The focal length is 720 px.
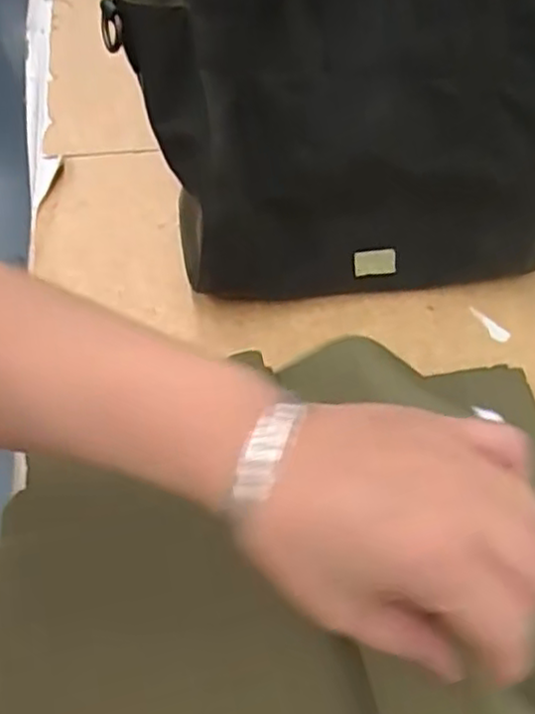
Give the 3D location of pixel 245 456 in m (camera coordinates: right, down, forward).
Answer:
(-0.007, 0.034, 0.249)

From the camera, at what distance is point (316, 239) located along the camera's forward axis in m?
0.444

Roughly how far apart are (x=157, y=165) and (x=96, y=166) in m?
0.047

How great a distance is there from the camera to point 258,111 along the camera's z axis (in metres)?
0.401

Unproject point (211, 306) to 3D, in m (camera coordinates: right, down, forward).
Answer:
(-0.036, -0.033, 0.466)

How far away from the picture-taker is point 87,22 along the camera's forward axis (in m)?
0.670

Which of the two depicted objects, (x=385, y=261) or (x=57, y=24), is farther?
(x=57, y=24)

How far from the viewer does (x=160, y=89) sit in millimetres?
394

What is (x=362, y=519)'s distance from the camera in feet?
0.746

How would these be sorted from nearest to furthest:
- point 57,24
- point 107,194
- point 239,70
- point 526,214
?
point 239,70 → point 526,214 → point 107,194 → point 57,24

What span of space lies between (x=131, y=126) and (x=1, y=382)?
1.185 ft

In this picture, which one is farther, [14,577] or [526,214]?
[526,214]

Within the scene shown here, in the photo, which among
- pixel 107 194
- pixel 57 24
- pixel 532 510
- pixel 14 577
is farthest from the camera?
pixel 57 24

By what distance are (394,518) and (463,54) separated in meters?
0.286

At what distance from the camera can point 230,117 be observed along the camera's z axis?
401 millimetres

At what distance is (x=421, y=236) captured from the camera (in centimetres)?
44.8

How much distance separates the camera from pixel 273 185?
16.50 inches

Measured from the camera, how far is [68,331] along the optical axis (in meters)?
0.261

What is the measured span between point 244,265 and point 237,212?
0.037 meters

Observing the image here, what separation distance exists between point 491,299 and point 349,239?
4.22 inches

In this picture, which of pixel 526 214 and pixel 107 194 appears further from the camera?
pixel 107 194

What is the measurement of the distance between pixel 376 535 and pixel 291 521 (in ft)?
0.097

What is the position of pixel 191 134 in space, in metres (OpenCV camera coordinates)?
(-0.043, -0.126, 0.400)
